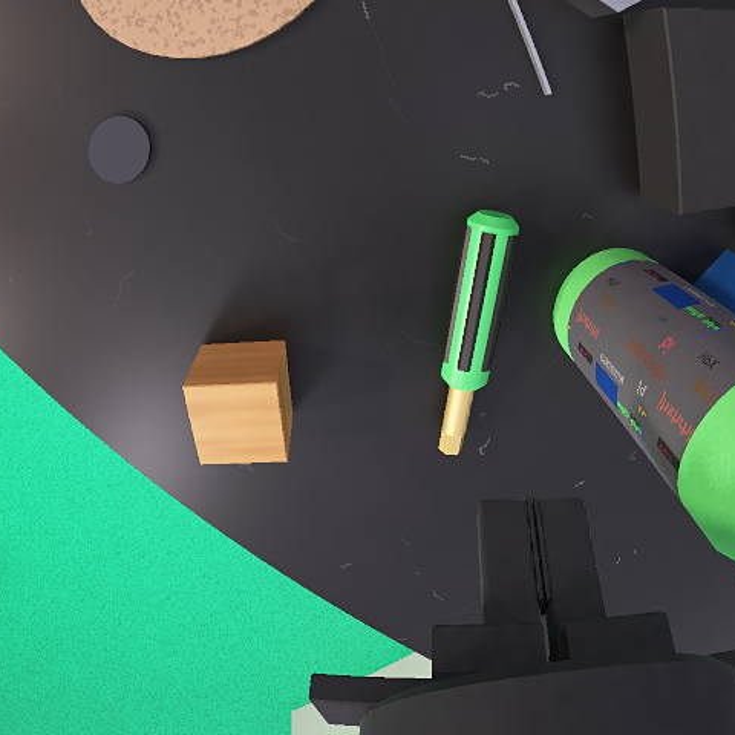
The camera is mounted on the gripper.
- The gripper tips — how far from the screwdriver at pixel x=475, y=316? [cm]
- 7.5 centimeters
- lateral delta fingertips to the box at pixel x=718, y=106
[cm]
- Right 7.0 centimeters
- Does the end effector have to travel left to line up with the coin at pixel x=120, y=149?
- Yes
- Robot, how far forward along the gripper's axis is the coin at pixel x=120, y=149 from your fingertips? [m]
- 0.085 meters
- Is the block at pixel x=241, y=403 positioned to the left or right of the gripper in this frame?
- Left
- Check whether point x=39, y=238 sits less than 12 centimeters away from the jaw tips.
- No
